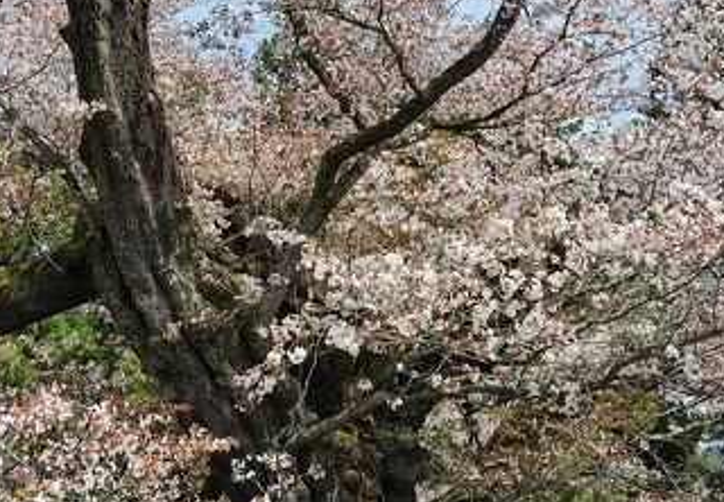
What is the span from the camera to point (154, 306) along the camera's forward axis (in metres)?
5.41

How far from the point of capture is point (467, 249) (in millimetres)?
4861

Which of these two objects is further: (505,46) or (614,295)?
(505,46)

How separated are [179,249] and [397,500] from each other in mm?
2658

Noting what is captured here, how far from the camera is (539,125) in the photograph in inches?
279

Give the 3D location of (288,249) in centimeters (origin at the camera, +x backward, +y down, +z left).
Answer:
(-545, -1, 43)

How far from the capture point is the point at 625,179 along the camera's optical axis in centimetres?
660

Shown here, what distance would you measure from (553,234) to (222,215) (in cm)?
325

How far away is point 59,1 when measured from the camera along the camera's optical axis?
7443mm

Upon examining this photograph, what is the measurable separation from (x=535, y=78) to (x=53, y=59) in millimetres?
3721

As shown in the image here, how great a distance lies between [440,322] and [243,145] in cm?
366

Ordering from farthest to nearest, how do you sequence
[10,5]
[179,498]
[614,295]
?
1. [10,5]
2. [179,498]
3. [614,295]

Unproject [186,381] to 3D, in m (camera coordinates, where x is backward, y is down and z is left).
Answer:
(-5.59, 0.78, 1.06)

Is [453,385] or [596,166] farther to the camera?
[596,166]

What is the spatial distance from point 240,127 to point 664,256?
448 centimetres

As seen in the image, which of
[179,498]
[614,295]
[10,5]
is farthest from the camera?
[10,5]

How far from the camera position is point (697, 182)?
6.31 meters

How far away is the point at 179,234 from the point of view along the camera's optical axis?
216 inches

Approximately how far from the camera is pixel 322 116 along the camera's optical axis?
25.4 feet

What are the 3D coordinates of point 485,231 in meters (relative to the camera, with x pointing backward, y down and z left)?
(-5.38, -0.11, -0.69)

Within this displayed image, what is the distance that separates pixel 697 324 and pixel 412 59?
9.71 ft

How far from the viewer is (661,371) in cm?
558

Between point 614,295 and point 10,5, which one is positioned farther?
point 10,5
